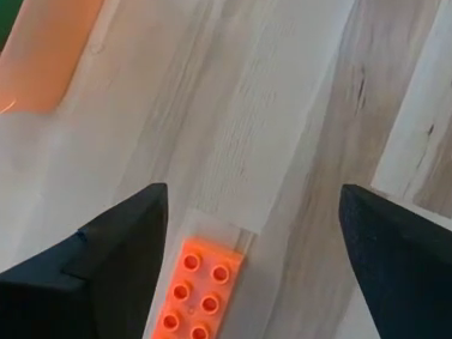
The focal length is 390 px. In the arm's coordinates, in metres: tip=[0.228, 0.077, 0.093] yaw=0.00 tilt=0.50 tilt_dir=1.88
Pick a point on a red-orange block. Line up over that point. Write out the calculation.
Red-orange block: at (194, 294)
Going straight down, the gripper lands at: (276, 194)
Error right in the picture ≈ -0.043 m
Error up in the picture ≈ -0.051 m
Picture right, in the arm's axes = (cos(yaw), sin(yaw)) = (cos(0.00), sin(0.00)) = (1.000, 0.000)
Picture up, in the arm's axes = (-sin(yaw), cos(yaw)) = (0.000, 1.000)
Move = error right × picture right + error up × picture up = -0.043 × (1.000, 0.000) + (-0.051) × (0.000, 1.000) = (-0.043, -0.051) m
Goal = tip + move = (0.228, 0.077) + (-0.043, -0.051) = (0.185, 0.026) m
Length of the move = √((-0.043)² + (-0.051)²) = 0.067 m
Lined up to begin with (within 0.02 m)? 0.067 ≥ 0.02, so no
